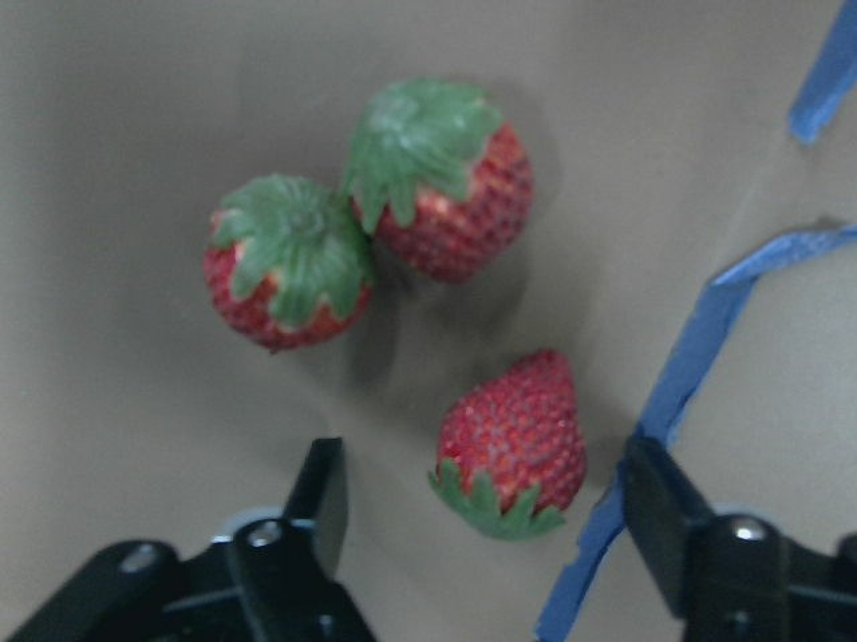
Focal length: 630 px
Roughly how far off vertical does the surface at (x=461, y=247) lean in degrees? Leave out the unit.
60

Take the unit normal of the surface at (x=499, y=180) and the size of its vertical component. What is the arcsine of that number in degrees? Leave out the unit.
49

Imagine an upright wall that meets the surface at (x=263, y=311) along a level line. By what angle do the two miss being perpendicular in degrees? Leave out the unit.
13

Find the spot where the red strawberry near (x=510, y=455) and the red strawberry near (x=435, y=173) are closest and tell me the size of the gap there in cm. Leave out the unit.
3

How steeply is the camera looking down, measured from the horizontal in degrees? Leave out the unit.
66

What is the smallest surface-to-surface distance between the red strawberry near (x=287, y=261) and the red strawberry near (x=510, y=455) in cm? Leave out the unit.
3

